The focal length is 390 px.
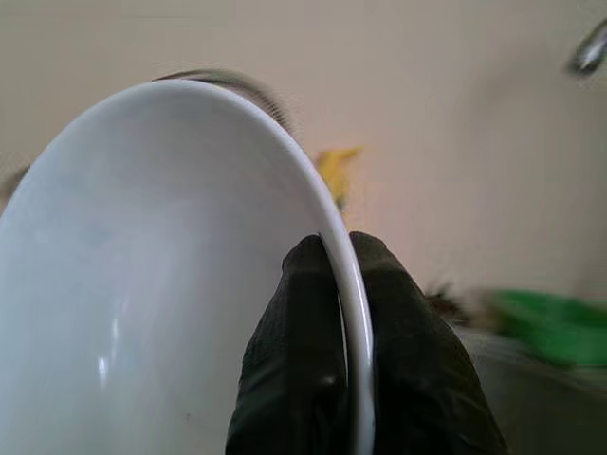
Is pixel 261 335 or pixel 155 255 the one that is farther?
pixel 155 255

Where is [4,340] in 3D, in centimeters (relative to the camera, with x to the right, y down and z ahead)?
(-10.1, 4.0, 12.9)

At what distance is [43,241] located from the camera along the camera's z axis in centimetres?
13.4

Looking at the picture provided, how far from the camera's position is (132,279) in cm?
14.4

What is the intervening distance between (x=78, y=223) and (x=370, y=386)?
12.0 centimetres

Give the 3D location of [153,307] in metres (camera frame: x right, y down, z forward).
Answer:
(-0.056, 0.032, 0.142)

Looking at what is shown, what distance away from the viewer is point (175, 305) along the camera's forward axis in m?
0.14

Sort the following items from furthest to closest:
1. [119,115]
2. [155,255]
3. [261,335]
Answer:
1. [155,255]
2. [119,115]
3. [261,335]

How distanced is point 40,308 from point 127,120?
0.252ft

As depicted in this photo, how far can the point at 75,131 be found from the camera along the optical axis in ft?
0.38

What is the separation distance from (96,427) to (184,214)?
81 millimetres

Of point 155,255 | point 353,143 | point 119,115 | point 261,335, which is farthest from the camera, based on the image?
point 353,143

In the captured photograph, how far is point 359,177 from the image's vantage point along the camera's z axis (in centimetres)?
52.4

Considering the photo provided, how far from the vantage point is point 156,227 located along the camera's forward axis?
139mm

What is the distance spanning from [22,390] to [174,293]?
5.8 cm

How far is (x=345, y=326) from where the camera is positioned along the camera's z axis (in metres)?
0.07

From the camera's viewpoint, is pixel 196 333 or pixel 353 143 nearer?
pixel 196 333

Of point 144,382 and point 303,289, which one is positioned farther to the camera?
point 144,382

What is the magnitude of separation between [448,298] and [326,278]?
1.539 feet

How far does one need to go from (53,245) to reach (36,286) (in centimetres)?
1.6

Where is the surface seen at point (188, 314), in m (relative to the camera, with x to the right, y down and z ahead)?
(-0.041, 0.033, 0.136)

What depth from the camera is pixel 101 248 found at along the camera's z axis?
0.462 ft

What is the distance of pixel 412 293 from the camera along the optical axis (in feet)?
0.22
